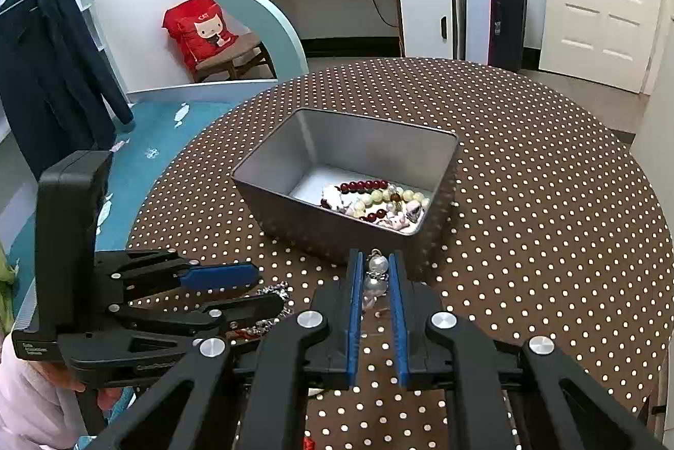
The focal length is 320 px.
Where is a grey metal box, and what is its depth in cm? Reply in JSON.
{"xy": [316, 148], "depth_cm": 29.6}
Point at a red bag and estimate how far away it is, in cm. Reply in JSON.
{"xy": [199, 30], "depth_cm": 146.2}
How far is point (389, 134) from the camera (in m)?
0.242
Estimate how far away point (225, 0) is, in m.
0.723
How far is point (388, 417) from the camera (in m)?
0.146
